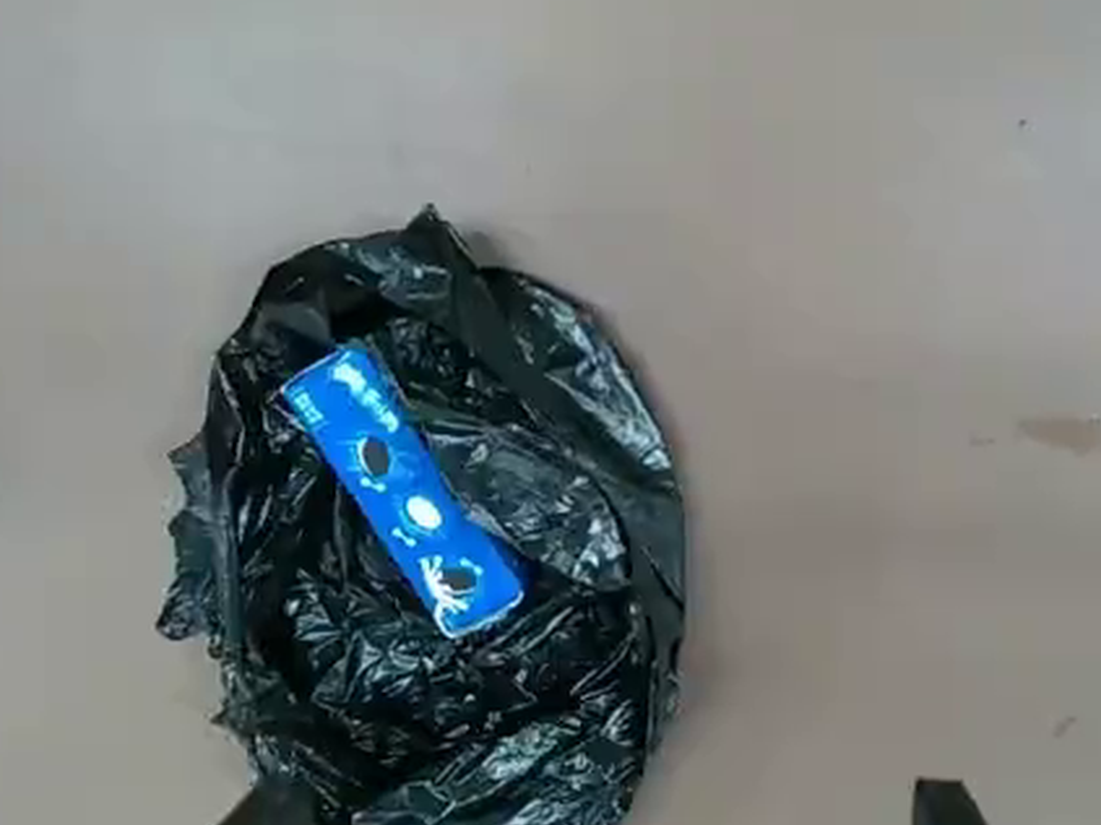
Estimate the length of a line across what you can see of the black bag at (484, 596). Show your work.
Actual span ~ 32.4 cm
Opposite edges: (206, 416), (669, 716)
Span in pixels = sqrt((669 - 206)**2 + (716 - 416)**2) = 552 px
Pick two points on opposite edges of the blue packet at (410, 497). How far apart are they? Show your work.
Actual span ~ 17.8 cm
Opposite edges: (319, 363), (494, 621)
Span in pixels = sqrt((494 - 319)**2 + (621 - 363)**2) = 312 px
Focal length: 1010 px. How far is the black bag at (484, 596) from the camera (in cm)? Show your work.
Distance from the camera = focal length * actual span / span in pixels = 1010 * 32.4 / 552 = 59.3 cm
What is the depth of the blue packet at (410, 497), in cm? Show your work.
Distance from the camera = focal length * actual span / span in pixels = 1010 * 17.8 / 312 = 57.6 cm
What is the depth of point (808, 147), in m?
0.60
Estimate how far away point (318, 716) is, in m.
0.65
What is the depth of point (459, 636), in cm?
64.5
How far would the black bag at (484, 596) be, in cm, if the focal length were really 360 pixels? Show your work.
Distance from the camera = focal length * actual span / span in pixels = 360 * 32.4 / 552 = 21.1 cm
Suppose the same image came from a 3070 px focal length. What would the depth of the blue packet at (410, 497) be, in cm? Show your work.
Distance from the camera = focal length * actual span / span in pixels = 3070 * 17.8 / 312 = 175.1 cm
